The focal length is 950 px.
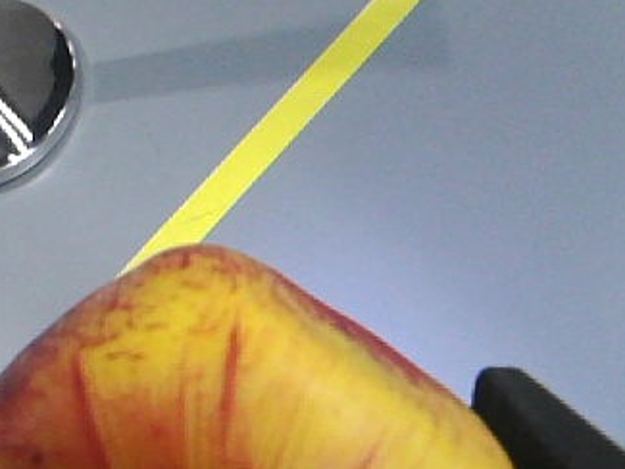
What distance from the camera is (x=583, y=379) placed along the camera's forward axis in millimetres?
1088

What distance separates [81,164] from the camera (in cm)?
122.1

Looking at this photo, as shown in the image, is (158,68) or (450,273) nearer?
(450,273)

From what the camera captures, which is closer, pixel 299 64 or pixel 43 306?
pixel 43 306

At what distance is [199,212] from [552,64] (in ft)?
1.59

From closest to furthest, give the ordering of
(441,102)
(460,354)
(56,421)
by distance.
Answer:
1. (56,421)
2. (460,354)
3. (441,102)

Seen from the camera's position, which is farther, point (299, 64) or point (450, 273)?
point (299, 64)

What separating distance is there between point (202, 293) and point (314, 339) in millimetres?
12

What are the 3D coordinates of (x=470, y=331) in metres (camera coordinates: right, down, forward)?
(0.178, 0.110, 1.116)

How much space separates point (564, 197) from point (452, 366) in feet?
0.81

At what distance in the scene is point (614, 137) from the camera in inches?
46.83

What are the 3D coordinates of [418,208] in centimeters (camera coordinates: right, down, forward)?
(12.7, -3.2, 117.3)

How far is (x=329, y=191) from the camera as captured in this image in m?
1.19

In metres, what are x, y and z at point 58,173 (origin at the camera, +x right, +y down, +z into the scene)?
(-0.331, -0.079, 1.215)

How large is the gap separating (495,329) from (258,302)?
1.04 metres

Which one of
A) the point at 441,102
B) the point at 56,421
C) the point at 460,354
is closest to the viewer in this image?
the point at 56,421

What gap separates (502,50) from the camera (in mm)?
1250

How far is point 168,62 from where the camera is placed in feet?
4.20

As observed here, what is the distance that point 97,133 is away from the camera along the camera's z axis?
1239mm

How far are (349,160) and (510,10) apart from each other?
30.1 cm

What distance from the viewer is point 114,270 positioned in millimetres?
1158

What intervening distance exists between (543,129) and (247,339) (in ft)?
3.78

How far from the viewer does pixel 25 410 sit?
93 mm
